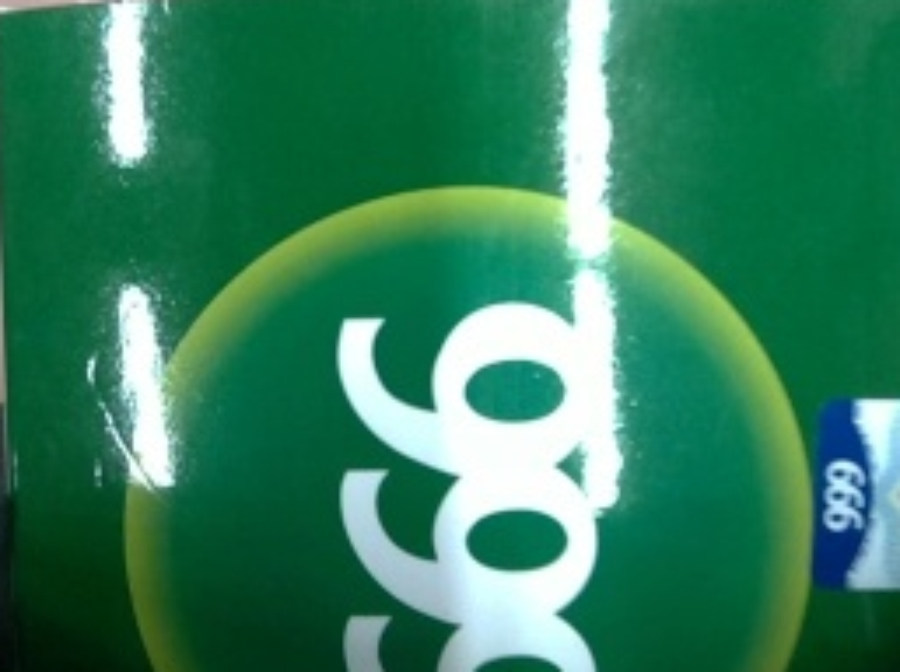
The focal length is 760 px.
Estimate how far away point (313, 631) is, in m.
0.065
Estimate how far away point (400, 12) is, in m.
0.060
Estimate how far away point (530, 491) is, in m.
0.064
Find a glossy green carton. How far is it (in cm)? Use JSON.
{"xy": [467, 428], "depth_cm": 6.3}
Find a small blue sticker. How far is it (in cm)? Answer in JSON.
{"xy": [873, 446], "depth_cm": 6.5}
